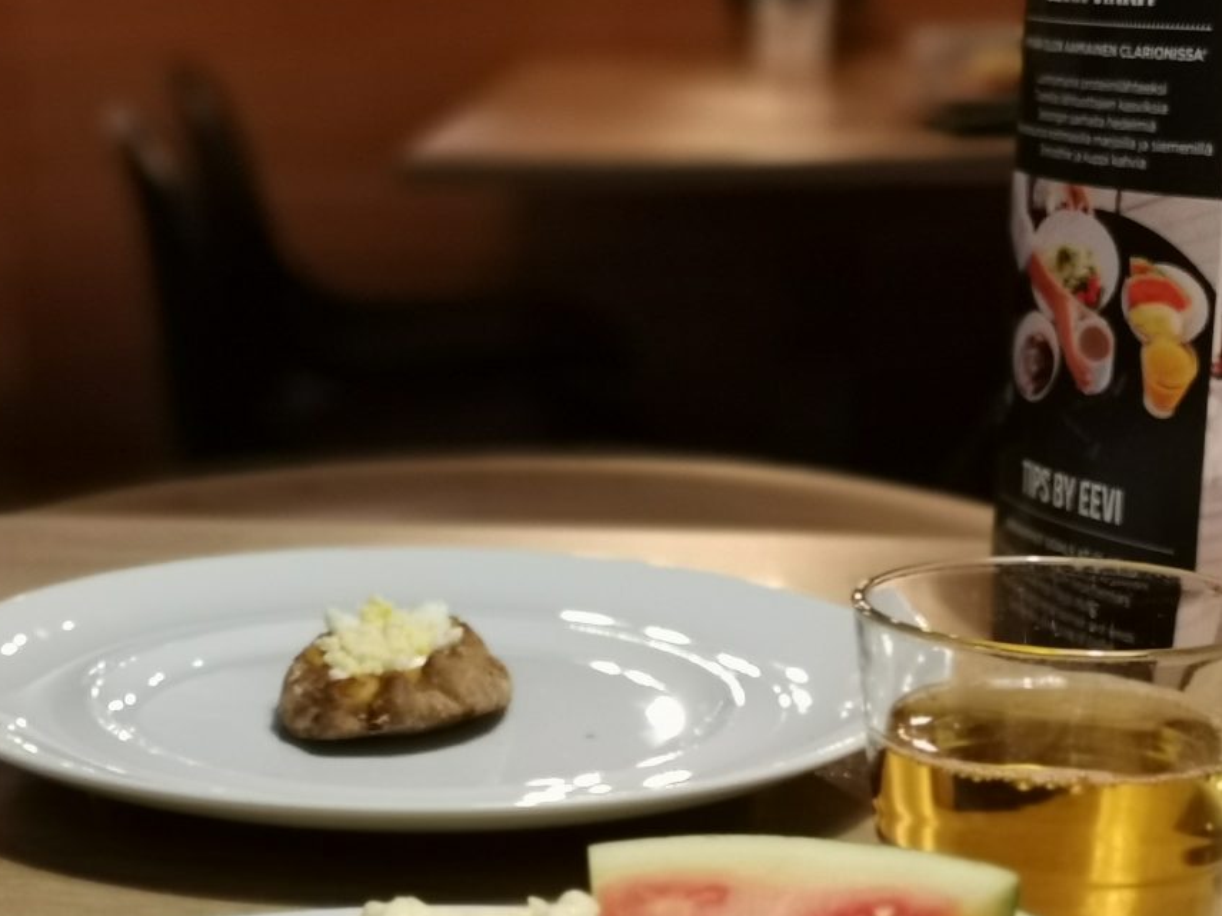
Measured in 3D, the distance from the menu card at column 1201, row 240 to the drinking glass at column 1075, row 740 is 12 cm.
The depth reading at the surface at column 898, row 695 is 79 cm.
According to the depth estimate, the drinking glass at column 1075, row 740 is 76 cm from the camera.
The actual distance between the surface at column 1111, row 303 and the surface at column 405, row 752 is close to 19 cm.
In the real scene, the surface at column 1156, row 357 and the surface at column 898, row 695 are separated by 10 cm, point to point.
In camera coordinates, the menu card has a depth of 82 cm.
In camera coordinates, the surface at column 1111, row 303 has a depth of 84 cm.
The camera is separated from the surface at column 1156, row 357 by 83 cm.
